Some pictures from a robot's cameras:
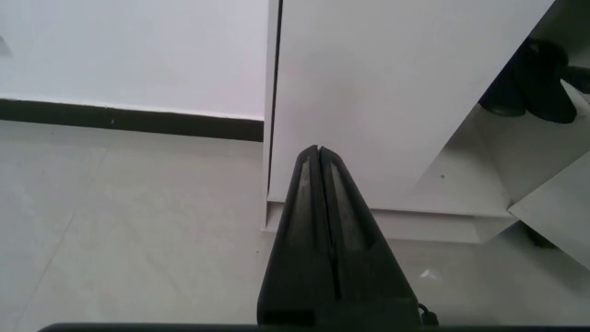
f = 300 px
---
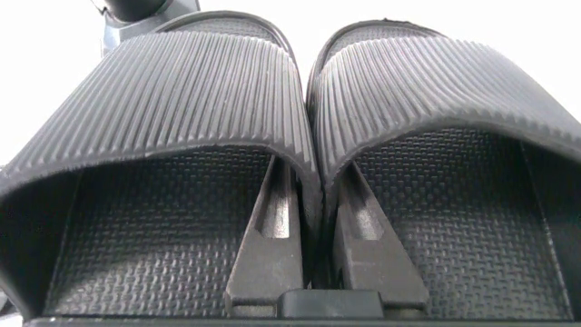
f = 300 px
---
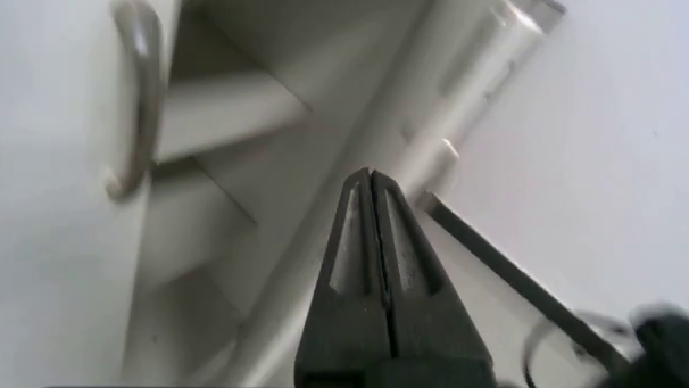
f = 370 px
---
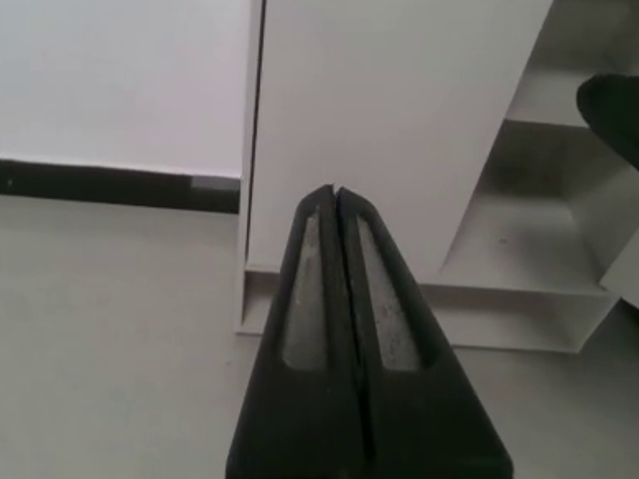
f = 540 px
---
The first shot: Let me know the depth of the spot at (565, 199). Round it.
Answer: 0.53m.
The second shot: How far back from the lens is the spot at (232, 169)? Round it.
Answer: 0.11m.
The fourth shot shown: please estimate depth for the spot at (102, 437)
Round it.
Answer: 0.66m.
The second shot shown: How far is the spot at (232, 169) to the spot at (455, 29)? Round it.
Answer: 0.47m.
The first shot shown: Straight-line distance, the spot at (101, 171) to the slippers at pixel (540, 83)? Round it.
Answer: 0.90m.
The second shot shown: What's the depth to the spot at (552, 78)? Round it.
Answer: 0.33m.
